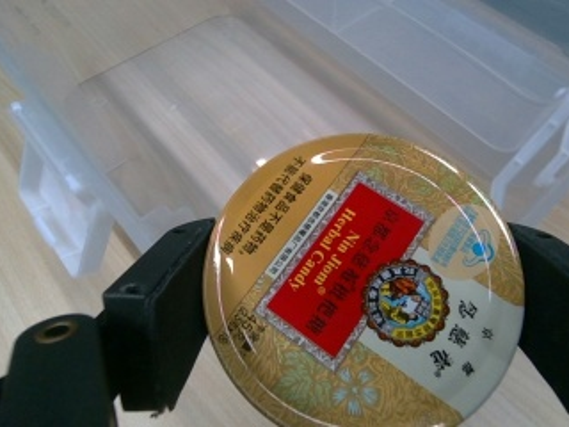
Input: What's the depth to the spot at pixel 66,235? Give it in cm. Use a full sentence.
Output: From where the picture was taken, the spot at pixel 66,235 is about 20.1cm away.
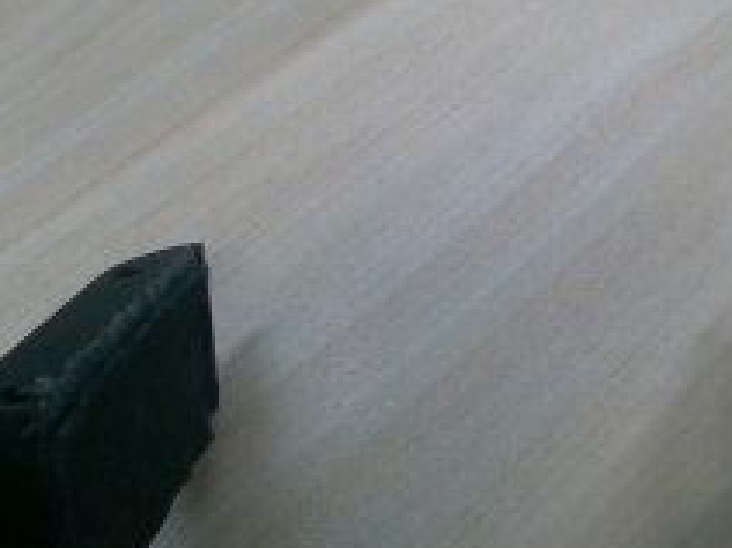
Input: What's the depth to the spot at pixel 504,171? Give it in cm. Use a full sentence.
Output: From where the picture was taken, the spot at pixel 504,171 is about 12.7cm away.
